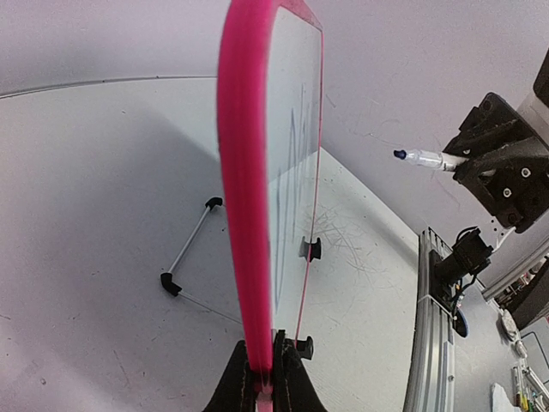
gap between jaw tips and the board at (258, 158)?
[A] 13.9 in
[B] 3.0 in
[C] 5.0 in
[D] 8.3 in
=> [B]
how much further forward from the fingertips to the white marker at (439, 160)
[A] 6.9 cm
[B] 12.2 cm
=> [A]
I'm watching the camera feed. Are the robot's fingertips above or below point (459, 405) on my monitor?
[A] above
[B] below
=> [A]
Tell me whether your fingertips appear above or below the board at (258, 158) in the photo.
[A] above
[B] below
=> [B]
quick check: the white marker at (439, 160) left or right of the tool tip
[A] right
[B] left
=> [A]
